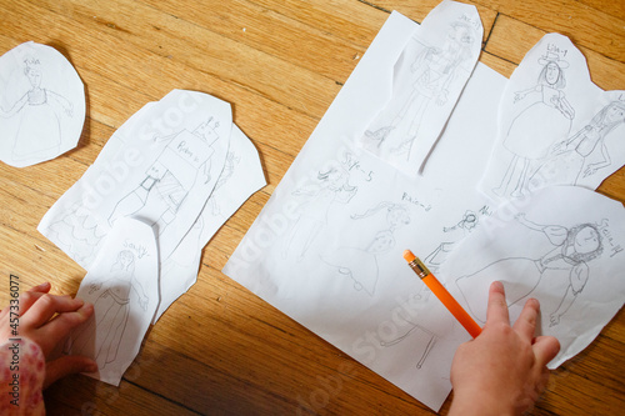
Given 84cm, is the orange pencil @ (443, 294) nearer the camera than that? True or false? True
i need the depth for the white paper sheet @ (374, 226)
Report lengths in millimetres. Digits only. 527
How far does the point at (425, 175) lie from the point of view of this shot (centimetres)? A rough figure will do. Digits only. 53
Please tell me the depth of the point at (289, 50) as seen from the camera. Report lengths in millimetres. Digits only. 553
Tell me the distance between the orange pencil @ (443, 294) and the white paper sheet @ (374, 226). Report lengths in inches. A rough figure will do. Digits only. 3
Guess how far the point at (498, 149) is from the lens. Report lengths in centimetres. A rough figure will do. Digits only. 53
